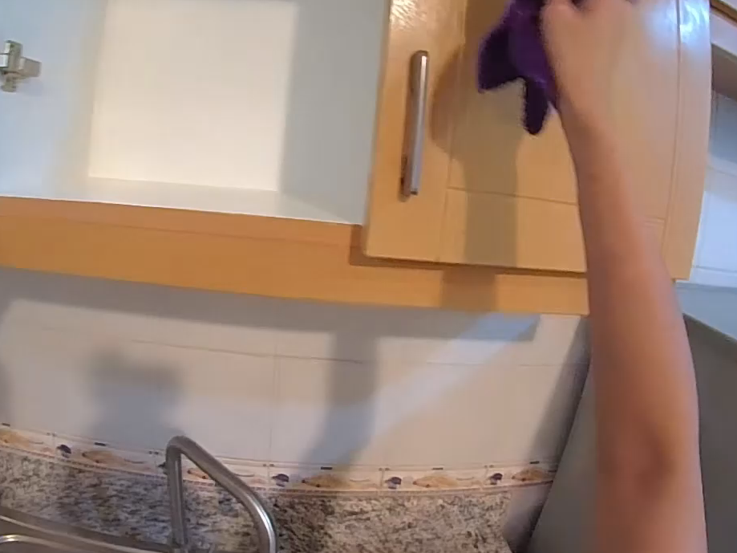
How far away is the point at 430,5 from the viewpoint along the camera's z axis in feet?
1.165

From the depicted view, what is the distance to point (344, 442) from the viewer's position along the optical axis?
2.646 feet

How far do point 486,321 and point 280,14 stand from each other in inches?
22.53

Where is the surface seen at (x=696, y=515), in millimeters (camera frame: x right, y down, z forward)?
(180, 131, 200)

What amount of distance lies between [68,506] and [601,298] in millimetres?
936

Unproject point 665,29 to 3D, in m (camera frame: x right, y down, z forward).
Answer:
(0.319, -0.253, 0.401)

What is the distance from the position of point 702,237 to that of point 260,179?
34.07 inches

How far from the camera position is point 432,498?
855 millimetres

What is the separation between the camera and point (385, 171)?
38.5 cm

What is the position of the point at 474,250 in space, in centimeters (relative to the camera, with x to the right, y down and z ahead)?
(9.1, -2.2, 41.3)

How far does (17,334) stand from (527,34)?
0.819 m

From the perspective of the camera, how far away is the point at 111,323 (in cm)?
68.6

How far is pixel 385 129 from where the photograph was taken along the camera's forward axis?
38.0cm

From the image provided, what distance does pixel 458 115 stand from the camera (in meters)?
0.385

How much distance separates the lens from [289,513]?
81.6 cm

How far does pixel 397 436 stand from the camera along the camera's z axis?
822mm
